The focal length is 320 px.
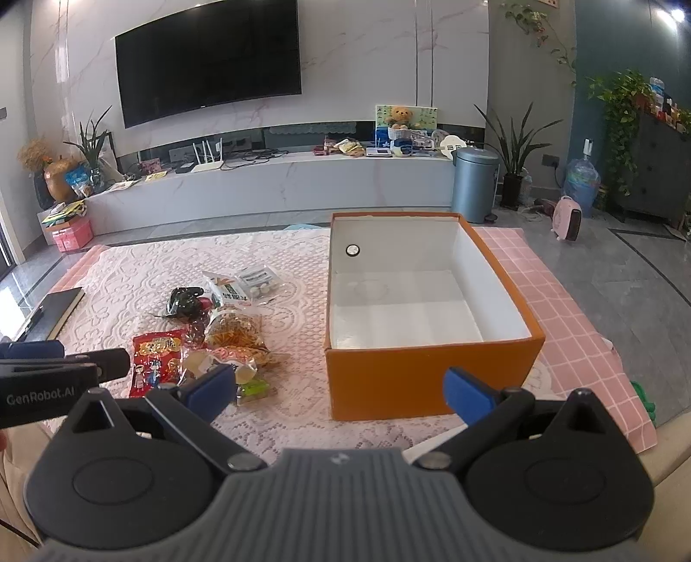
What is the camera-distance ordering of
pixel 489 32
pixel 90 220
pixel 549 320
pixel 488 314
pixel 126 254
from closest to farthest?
pixel 488 314 < pixel 549 320 < pixel 126 254 < pixel 489 32 < pixel 90 220

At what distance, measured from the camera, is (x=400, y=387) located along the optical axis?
1.011 feet

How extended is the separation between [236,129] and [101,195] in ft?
3.445

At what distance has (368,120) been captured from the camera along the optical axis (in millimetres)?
1827

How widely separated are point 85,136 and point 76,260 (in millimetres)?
888

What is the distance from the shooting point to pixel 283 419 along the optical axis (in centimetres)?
34.7

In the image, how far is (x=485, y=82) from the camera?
1.640 metres

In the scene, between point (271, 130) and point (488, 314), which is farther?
point (271, 130)

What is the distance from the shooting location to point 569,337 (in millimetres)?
425

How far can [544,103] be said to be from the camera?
168.0cm

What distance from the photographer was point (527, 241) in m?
1.544

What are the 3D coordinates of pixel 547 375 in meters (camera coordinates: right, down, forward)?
(0.283, 0.114, 0.368)

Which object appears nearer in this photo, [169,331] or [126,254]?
[169,331]

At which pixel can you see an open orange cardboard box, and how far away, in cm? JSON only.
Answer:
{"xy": [431, 372], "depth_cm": 29.6}

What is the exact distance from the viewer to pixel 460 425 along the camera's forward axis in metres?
0.329

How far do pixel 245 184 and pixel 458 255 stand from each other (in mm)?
1576

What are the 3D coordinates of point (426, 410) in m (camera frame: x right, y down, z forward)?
(0.095, 0.130, 0.335)

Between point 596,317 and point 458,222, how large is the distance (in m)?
1.031
